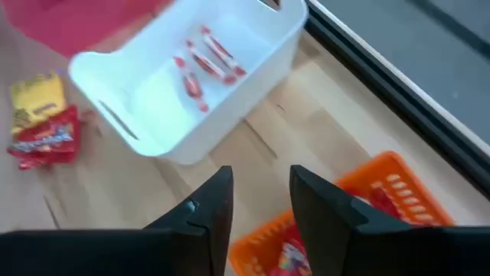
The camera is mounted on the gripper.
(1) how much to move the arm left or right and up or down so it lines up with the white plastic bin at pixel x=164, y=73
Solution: left 107 millimetres, up 22 millimetres
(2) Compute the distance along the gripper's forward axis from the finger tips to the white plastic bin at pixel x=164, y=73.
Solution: around 214 millimetres
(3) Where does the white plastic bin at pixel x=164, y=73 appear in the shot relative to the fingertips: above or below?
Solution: above
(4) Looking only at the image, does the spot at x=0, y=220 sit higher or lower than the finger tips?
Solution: lower
